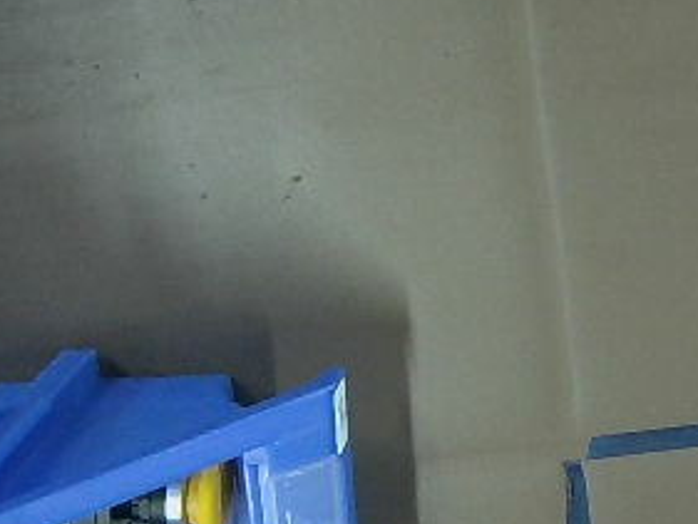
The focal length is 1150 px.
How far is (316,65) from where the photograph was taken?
1.440ft

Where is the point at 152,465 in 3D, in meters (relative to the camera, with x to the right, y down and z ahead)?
(-0.062, 0.065, 0.393)

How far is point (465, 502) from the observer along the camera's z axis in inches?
19.33

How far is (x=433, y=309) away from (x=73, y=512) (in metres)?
0.156

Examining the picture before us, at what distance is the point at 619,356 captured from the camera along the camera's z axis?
0.460 meters

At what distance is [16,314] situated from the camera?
19.28 inches

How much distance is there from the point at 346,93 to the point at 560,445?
170mm

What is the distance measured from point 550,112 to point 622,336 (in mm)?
97

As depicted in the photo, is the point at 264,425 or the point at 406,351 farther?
the point at 406,351

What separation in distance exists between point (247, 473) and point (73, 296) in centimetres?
11.3

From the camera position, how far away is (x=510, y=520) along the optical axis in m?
0.491

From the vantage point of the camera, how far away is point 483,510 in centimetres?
49.1

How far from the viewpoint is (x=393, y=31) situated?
0.430 metres

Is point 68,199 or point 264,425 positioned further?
point 68,199

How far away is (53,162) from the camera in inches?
18.36

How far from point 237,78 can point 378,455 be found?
166 millimetres

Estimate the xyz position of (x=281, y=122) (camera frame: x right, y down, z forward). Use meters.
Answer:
(-0.026, -0.054, 0.448)

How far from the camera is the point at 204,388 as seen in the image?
478 mm

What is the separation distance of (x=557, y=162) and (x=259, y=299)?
5.17 inches

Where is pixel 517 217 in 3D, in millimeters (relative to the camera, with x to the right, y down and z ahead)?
(66, -17, 447)
